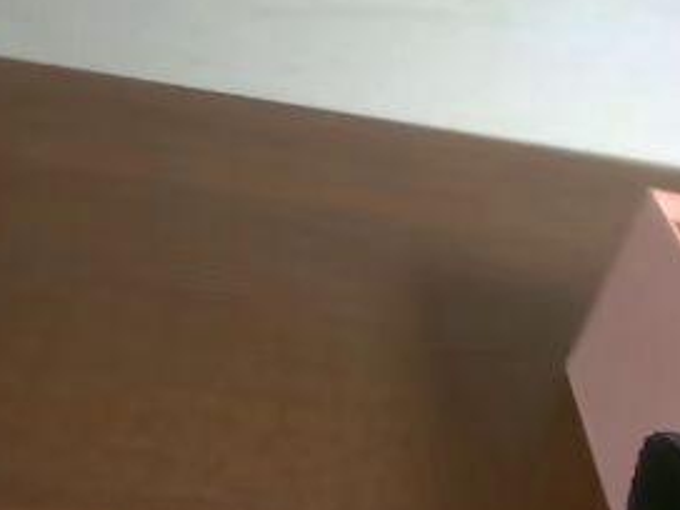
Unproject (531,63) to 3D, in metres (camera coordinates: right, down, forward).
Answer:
(0.142, -0.144, 0.617)

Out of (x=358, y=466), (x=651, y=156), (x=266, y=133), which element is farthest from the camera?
(x=651, y=156)

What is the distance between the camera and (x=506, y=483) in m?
0.349

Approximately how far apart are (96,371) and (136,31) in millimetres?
324

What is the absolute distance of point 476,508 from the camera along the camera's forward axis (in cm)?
33.5

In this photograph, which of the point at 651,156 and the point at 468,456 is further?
the point at 651,156

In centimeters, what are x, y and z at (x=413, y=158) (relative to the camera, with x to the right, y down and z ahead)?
(5.1, -7.0, 58.9)

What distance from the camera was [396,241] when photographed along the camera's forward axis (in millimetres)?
488

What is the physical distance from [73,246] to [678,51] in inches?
18.30

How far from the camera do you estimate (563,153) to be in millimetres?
655

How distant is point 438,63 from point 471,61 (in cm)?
2.4

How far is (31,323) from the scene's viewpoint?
359mm

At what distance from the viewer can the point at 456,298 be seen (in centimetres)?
45.4

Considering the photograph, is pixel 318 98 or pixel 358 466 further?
pixel 318 98

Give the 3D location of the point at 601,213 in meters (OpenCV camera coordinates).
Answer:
(0.178, -0.030, 0.579)

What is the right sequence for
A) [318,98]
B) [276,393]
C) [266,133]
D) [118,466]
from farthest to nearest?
[318,98] > [266,133] > [276,393] > [118,466]

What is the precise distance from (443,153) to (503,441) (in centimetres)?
28.4

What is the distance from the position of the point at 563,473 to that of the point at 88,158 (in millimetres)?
319

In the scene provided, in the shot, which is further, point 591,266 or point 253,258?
point 591,266

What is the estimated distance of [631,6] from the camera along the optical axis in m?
0.598

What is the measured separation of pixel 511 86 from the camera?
2.057 ft

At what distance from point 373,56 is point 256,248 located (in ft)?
0.740

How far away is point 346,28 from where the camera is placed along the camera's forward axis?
592mm
